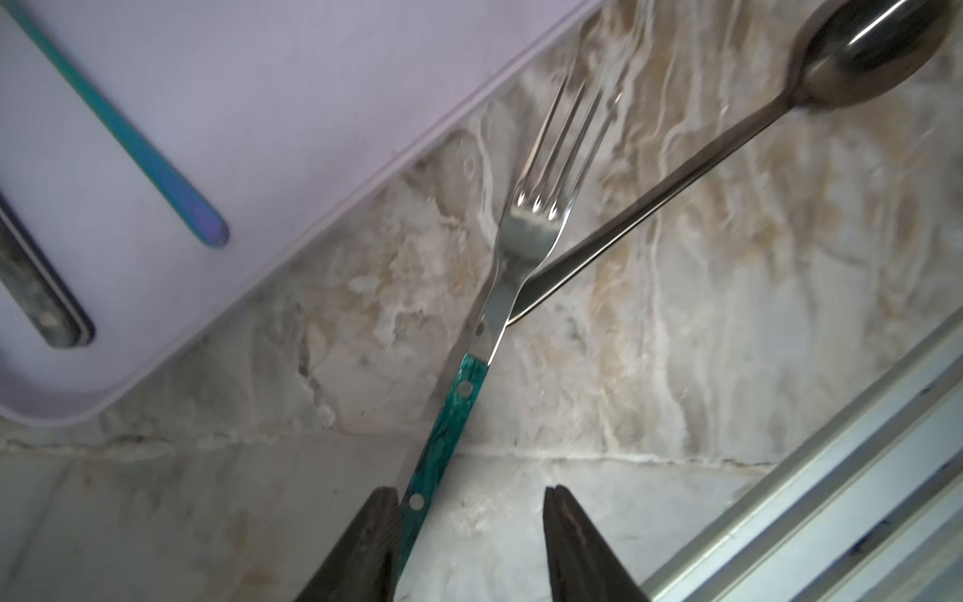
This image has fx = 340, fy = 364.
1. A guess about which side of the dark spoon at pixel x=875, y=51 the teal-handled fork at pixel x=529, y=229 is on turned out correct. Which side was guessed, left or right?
left
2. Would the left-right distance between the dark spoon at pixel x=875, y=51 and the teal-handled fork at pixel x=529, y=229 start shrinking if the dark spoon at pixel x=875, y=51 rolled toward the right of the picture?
no
